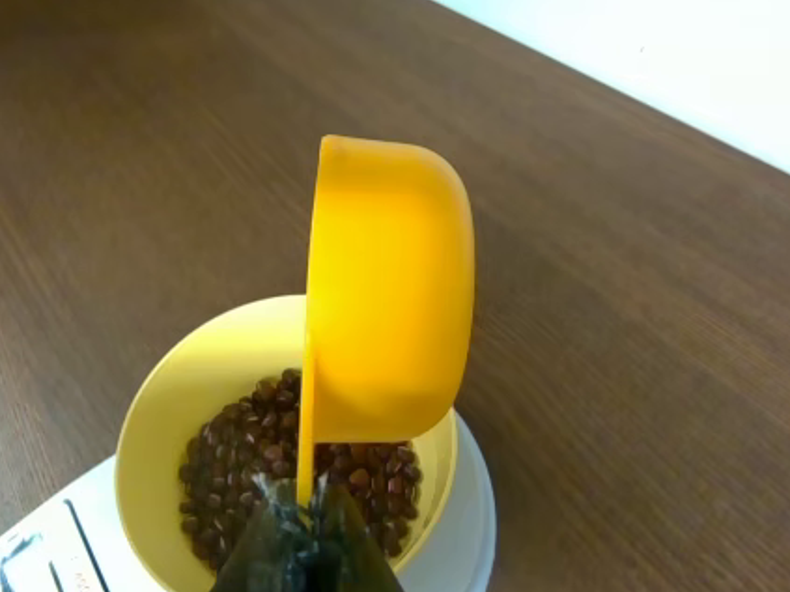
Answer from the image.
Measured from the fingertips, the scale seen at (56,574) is 21.4 centimeters away.
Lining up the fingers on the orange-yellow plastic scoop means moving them 1.2 centimeters right and 2.8 centimeters up.
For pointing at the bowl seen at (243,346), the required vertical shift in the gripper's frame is down.
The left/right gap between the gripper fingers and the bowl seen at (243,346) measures 3.1 centimeters left.
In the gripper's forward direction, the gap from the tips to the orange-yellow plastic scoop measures 2.0 centimeters.
